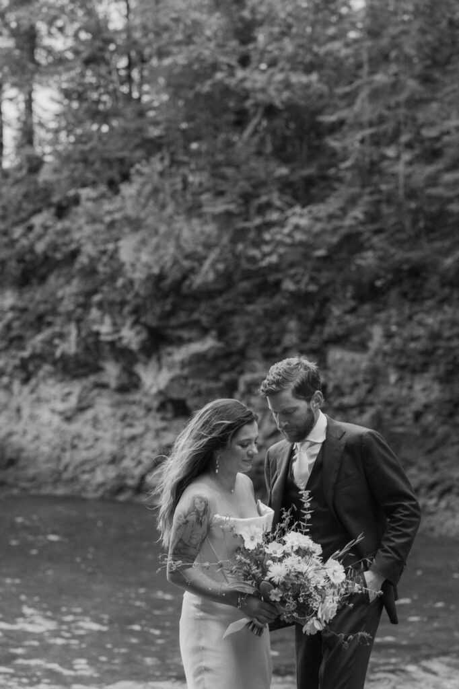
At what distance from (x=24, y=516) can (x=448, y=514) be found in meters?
6.93

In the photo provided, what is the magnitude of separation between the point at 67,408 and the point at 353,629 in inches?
484

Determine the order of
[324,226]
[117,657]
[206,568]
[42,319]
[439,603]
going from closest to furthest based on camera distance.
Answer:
[206,568]
[117,657]
[439,603]
[324,226]
[42,319]

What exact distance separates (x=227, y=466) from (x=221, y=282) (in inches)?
425

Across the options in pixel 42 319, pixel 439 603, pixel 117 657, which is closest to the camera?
pixel 117 657

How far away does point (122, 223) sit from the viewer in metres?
15.3

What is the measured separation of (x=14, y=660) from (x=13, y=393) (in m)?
10.0

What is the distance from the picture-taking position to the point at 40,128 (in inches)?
720

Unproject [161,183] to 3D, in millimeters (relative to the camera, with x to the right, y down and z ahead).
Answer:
(-1329, -3168, 15062)

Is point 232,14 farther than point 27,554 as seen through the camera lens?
Yes

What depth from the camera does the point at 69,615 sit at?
26.4ft

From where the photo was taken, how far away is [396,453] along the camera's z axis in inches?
472

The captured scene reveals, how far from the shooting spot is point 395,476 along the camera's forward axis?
402 cm

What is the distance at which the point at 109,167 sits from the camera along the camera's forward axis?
16.9 m

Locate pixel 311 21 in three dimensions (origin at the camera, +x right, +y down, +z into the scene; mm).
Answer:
(1569, -6155, 14586)

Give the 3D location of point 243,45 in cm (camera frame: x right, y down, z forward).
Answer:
(28, -603, 1545)

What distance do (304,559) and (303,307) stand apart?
10608mm

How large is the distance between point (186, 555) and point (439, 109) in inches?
426

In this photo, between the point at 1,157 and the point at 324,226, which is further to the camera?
the point at 1,157

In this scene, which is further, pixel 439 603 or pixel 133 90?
pixel 133 90

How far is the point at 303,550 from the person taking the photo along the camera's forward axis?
344 cm

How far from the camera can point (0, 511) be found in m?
13.4

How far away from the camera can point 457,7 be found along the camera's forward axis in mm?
13242
